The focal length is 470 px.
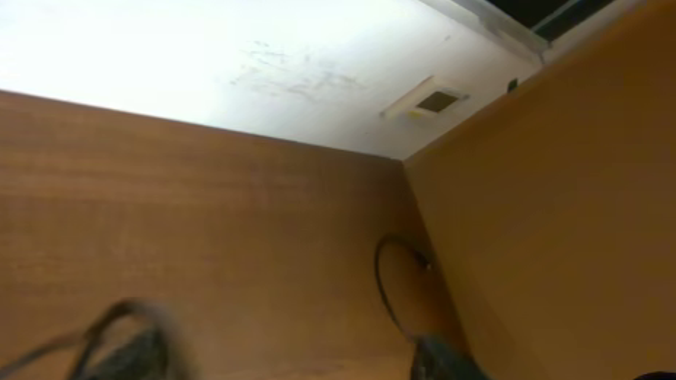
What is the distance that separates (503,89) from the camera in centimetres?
98.4

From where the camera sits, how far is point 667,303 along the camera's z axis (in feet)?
2.624

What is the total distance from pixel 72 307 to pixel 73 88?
29.3 cm

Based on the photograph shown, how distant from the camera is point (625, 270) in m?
0.845

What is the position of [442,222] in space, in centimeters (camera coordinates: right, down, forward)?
(23.4, 7.3, 110.2)

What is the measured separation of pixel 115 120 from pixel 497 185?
0.751m

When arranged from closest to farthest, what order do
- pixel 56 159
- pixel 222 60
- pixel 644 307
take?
pixel 56 159, pixel 222 60, pixel 644 307

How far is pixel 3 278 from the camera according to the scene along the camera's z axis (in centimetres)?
48.4

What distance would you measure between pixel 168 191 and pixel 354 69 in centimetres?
34.9

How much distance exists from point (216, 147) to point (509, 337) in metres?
0.680

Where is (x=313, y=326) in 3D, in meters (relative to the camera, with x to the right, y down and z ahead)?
(-0.040, 0.218, 0.755)

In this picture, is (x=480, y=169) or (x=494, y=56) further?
(x=480, y=169)

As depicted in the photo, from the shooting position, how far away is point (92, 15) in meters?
0.515

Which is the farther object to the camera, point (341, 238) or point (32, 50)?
point (341, 238)

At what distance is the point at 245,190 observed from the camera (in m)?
0.785

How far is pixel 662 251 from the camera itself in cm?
81.2

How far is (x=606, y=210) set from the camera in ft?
2.863

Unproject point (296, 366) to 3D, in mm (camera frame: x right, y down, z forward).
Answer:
(-63, 261, 698)

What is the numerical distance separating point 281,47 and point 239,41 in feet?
0.209

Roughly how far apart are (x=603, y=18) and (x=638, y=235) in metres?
0.400

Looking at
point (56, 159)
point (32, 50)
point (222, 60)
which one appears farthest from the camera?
point (222, 60)

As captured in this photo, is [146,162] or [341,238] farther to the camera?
[341,238]

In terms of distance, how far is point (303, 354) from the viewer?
716mm
